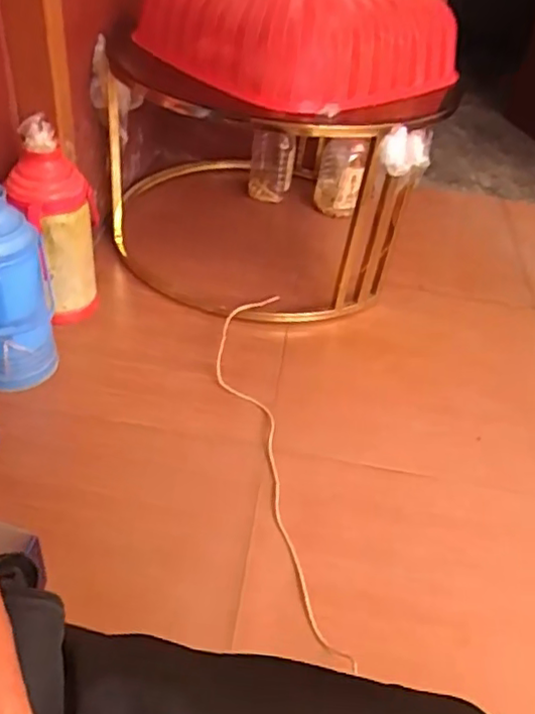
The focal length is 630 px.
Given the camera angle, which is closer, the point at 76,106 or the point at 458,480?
the point at 458,480

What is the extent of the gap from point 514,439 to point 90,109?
105.6 cm

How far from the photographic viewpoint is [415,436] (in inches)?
45.84

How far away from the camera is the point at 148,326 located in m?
1.31

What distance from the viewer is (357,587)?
95.3 centimetres

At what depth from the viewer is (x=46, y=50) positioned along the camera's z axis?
1.05 metres

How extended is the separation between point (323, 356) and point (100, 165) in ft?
2.12

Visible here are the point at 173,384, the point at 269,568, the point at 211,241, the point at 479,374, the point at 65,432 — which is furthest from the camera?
the point at 211,241

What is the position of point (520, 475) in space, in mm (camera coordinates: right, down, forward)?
(444, 208, 1128)

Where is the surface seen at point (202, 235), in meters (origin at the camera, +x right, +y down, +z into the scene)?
(-0.167, -0.309, 1.593)

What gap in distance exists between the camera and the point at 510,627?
2.991 ft

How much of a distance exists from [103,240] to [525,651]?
3.737 ft

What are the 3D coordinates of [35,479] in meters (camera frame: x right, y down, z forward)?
(-0.366, 0.193, 0.993)

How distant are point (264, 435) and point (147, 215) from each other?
0.76 metres

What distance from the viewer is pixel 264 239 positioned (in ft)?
5.22

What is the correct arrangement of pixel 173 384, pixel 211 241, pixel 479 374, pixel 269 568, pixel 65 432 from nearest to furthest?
pixel 269 568 < pixel 65 432 < pixel 173 384 < pixel 479 374 < pixel 211 241

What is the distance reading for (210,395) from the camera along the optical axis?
1.18m

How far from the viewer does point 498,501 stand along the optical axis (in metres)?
1.07

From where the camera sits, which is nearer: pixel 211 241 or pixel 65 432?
pixel 65 432

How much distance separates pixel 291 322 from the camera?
137.7cm

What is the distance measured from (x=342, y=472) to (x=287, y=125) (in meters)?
0.60

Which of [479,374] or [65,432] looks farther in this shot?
[479,374]

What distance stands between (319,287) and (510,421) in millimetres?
526
